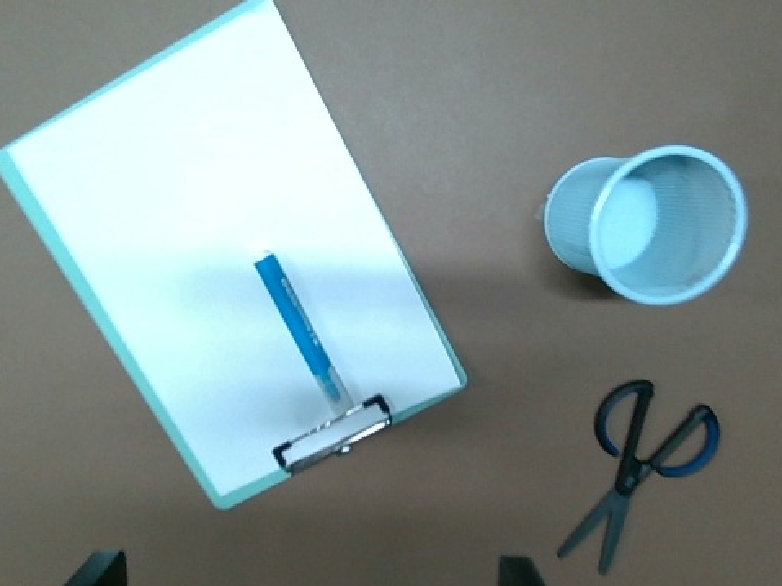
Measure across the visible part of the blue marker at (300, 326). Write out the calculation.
Real size ≈ 12.9 cm
Opposite edges: (264, 258), (345, 411)
Size in pixels = √((345 - 264)² + (411 - 258)²) = 173 px
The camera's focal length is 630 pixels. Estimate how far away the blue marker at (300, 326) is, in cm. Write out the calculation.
Depth = focal length × real size / size in pixels = 630 × 12.9 / 173 = 47.0 cm
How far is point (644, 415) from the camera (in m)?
0.48
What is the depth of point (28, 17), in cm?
42.0
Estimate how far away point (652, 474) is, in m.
0.49
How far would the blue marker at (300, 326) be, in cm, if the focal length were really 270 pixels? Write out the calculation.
Depth = focal length × real size / size in pixels = 270 × 12.9 / 173 = 20.1 cm
